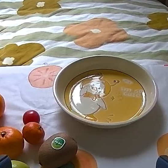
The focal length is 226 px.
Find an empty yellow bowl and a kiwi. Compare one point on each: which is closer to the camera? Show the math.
Empty yellow bowl: at (105, 96), depth: about 44.9 cm
Kiwi: at (58, 150), depth: about 33.0 cm
Compare the depths: 33.0 < 44.9
Answer: kiwi
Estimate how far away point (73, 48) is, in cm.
91.3
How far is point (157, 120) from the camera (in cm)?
40.9
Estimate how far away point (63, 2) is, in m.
1.240
